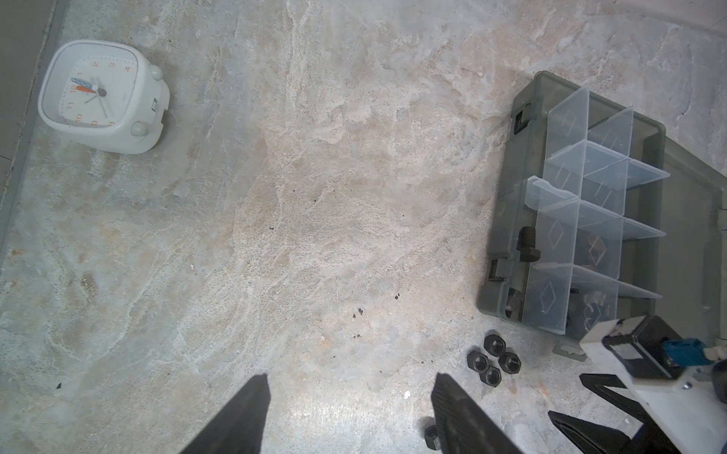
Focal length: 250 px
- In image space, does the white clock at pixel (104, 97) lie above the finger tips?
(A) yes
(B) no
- (A)
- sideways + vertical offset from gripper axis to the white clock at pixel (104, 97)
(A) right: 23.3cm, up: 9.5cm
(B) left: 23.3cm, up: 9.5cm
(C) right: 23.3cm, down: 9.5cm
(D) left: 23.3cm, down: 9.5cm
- (B)
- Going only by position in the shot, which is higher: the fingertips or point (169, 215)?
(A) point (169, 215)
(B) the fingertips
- (A)
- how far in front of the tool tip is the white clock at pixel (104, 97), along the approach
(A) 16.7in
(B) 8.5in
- (B)
